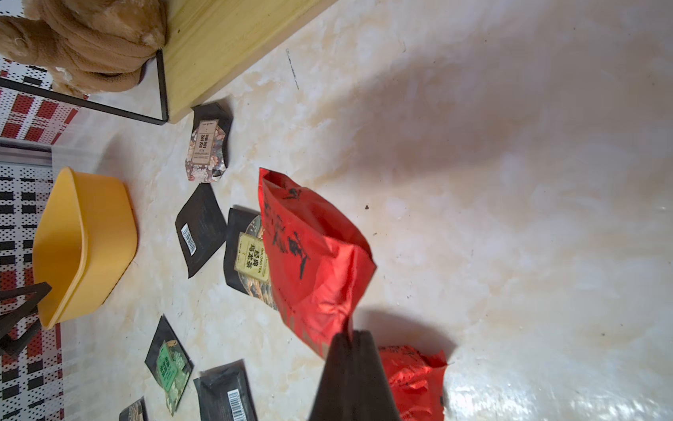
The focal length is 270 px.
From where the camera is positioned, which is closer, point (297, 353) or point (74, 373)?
point (297, 353)

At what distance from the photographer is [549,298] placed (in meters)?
0.149

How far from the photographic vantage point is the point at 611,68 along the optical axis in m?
0.134

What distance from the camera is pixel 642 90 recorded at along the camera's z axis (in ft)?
0.420

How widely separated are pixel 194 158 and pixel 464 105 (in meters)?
0.300

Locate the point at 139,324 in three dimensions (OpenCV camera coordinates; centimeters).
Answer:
(-29.4, 15.9, 41.8)

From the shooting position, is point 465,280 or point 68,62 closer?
point 465,280

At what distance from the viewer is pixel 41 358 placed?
62.8cm

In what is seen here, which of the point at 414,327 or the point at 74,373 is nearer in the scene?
the point at 414,327

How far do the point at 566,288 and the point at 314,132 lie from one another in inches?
8.18

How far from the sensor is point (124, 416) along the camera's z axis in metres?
0.435

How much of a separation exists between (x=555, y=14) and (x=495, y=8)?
0.113 feet

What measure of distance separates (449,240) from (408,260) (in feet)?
0.106

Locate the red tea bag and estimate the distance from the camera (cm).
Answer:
(312, 248), 9.4 cm

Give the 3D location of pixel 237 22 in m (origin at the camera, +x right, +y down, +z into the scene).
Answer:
(-0.107, -0.191, 0.289)

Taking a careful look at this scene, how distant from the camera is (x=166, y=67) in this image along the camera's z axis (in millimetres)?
366

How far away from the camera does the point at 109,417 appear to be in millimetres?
467

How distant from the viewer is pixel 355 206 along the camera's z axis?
0.219 metres
